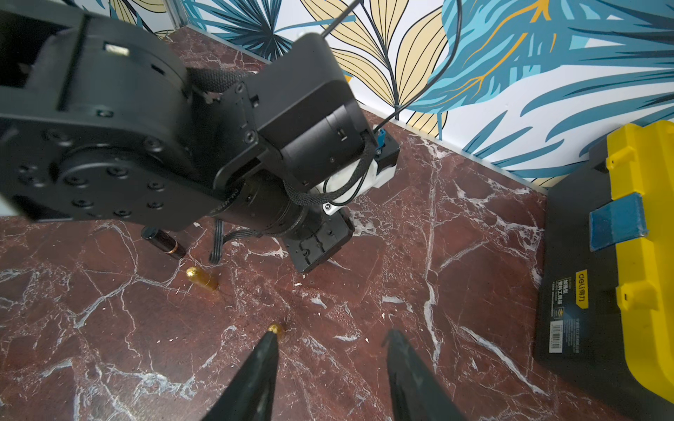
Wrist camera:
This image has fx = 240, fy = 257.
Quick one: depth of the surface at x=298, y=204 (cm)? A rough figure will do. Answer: 18 centimeters
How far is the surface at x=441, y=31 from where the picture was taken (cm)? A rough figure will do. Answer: 42 centimeters
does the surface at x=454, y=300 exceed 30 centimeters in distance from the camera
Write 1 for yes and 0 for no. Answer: 1
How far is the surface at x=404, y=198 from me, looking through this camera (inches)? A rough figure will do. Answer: 18 inches
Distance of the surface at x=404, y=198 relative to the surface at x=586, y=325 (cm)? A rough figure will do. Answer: 28 centimeters
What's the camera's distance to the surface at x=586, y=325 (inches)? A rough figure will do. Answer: 12 inches
